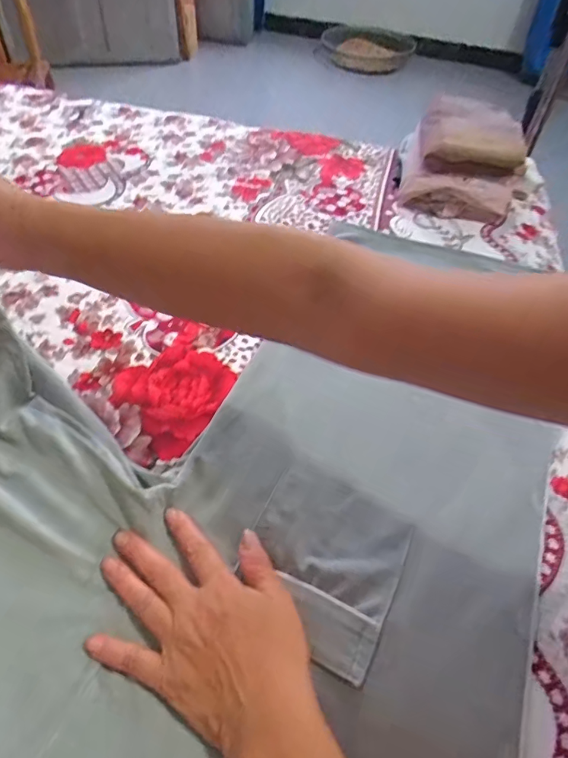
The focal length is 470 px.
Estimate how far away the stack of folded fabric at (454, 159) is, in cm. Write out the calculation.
Edge pixels: (482, 101), (448, 218)
True span: about 17.1 cm
Span in the image = sqrt((482 - 448)^2 + (218 - 101)^2) = 122 px
Depth = focal length * true span / span in the image = 470 * 17.1 / 122 = 65.9 cm
